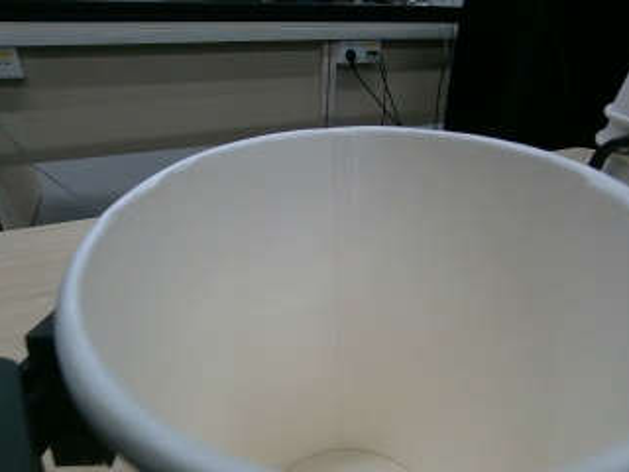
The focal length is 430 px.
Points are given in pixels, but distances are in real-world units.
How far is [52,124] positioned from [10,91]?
138mm

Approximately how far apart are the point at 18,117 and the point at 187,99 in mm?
519

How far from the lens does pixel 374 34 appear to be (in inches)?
61.79

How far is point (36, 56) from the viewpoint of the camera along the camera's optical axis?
1.234 meters

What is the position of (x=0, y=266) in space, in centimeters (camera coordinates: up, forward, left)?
(-2.3, 31.5, 23.8)

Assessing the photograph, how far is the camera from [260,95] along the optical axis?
155.2cm

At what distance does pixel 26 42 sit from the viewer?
1.190 metres

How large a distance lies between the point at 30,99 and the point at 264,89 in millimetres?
748

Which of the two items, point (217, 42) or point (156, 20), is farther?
point (217, 42)

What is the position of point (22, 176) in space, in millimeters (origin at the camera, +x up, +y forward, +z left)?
(206, 1430, 1002)

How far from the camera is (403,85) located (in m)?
1.714

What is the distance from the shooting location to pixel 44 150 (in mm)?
1365

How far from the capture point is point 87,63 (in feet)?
4.242

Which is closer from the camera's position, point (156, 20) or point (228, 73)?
point (156, 20)

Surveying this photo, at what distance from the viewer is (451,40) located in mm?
1680

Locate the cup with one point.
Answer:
(398, 315)

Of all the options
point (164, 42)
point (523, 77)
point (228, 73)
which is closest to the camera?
point (523, 77)

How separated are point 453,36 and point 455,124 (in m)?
0.483
